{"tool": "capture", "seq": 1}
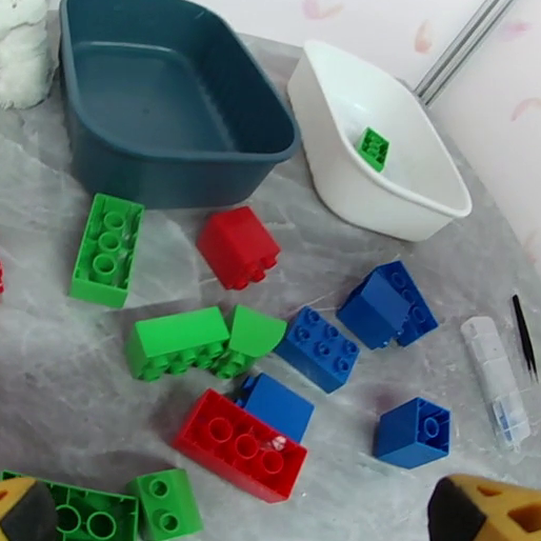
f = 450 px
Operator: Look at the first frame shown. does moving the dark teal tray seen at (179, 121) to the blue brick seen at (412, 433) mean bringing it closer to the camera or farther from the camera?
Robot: closer
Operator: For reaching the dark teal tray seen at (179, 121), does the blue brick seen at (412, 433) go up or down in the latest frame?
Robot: up
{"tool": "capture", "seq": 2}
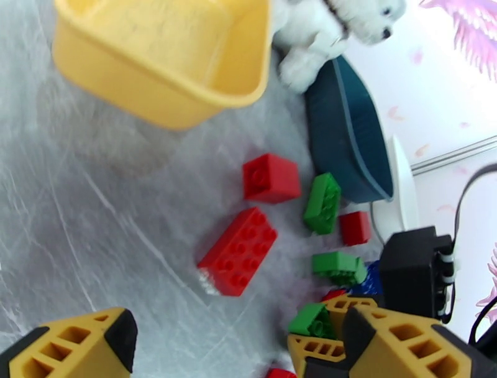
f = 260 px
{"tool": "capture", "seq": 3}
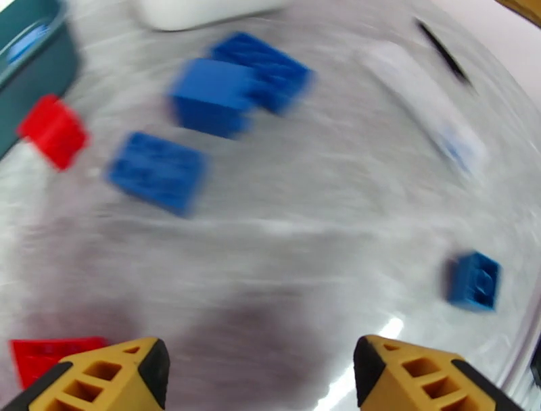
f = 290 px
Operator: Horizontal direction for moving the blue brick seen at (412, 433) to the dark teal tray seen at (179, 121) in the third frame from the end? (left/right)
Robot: left
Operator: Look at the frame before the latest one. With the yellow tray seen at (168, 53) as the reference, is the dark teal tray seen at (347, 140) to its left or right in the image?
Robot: right
